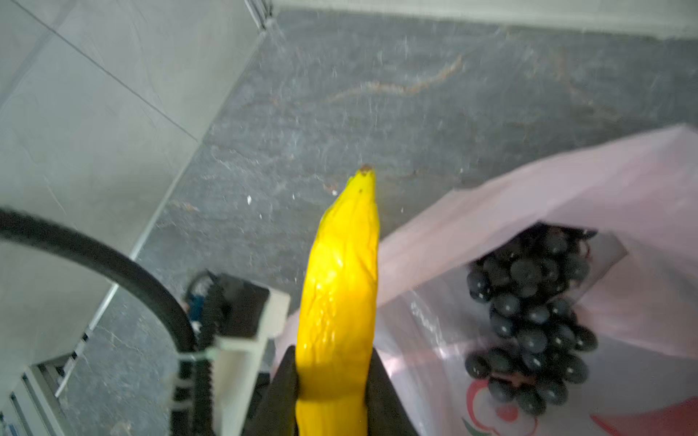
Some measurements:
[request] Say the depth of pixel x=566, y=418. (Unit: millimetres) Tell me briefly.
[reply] The range from the camera to pixel x=566, y=418 is 197 mm.
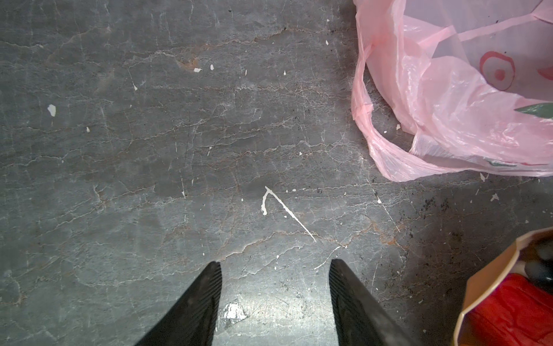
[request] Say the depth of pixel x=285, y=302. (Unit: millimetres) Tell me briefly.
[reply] The range from the camera to pixel x=285, y=302 is 180 mm.
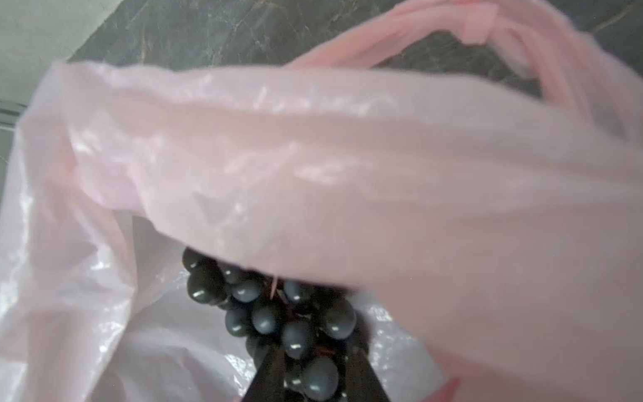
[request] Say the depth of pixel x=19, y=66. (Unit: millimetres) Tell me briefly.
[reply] The range from the camera to pixel x=19, y=66 is 388 mm.
